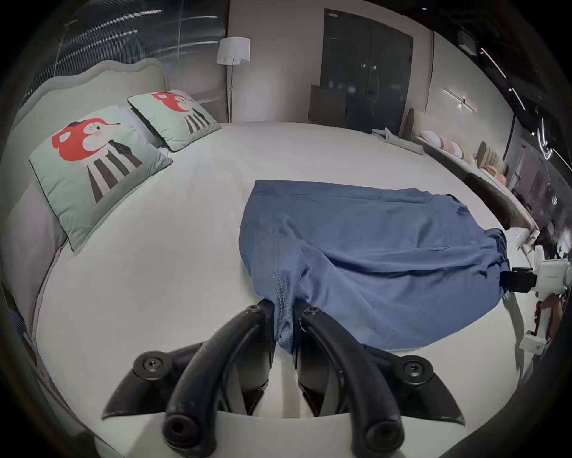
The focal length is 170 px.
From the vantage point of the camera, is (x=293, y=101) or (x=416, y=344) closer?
(x=416, y=344)

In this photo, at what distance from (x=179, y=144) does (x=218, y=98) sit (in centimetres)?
183.1

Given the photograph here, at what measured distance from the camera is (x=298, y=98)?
1979mm

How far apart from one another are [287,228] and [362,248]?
0.105 meters

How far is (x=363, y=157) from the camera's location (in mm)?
538

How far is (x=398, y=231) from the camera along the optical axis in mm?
241

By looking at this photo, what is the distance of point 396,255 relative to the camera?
20.0 centimetres

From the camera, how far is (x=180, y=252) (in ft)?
0.706

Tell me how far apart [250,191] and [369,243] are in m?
0.237

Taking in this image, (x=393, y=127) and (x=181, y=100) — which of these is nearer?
(x=181, y=100)

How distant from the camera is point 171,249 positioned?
21.7 cm

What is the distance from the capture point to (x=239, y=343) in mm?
63

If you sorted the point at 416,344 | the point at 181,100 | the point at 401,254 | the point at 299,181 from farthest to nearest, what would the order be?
the point at 181,100, the point at 299,181, the point at 401,254, the point at 416,344

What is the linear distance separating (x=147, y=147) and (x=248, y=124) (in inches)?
27.99

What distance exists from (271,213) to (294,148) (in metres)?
0.387

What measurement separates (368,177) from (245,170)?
323 mm

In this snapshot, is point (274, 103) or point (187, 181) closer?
point (187, 181)

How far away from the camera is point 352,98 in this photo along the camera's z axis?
6.360ft

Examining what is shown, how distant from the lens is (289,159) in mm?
465

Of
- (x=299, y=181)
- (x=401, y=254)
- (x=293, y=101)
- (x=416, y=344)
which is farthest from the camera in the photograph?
(x=293, y=101)

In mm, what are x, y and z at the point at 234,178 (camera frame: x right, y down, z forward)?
(-121, -118, 373)

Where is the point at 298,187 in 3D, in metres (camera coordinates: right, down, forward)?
(0.024, -0.082, 0.332)

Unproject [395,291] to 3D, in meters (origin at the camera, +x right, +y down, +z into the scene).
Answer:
(0.129, 0.074, 0.165)
